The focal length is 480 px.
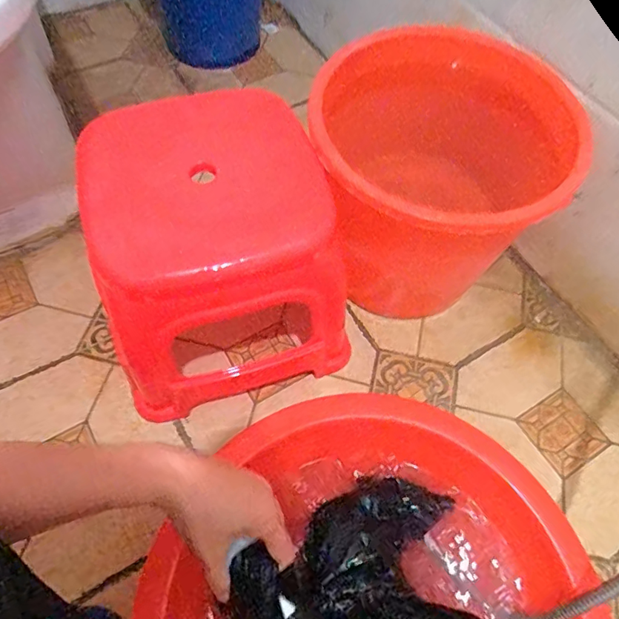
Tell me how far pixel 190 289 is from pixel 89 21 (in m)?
0.789

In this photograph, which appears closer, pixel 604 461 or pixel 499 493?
pixel 499 493

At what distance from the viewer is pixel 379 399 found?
552 millimetres

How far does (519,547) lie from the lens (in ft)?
1.721

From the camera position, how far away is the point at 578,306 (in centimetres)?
74.9

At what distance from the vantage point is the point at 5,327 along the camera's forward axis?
27.73 inches

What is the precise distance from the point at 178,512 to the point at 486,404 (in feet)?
1.546

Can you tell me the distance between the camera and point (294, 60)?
1.059 meters

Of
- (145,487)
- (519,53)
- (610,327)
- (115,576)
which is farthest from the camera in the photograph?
(610,327)

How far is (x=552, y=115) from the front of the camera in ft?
2.119

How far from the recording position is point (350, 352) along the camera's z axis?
712 millimetres

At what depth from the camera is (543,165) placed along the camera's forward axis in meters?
0.672

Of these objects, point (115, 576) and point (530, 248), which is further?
point (530, 248)

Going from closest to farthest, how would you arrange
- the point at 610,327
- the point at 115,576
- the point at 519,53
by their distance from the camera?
1. the point at 115,576
2. the point at 519,53
3. the point at 610,327

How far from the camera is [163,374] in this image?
0.569m

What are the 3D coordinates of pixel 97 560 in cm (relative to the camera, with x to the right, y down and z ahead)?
(-25.0, 29.6, 57.1)

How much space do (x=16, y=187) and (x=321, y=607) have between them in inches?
28.58

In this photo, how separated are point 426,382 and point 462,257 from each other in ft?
0.612

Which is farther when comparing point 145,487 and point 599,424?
point 599,424

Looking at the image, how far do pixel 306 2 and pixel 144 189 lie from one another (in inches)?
28.94

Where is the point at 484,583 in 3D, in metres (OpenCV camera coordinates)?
(0.190, 0.298, 0.527)

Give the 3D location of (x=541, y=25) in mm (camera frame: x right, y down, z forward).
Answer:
(289, -355, 604)

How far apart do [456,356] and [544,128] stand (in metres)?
0.336
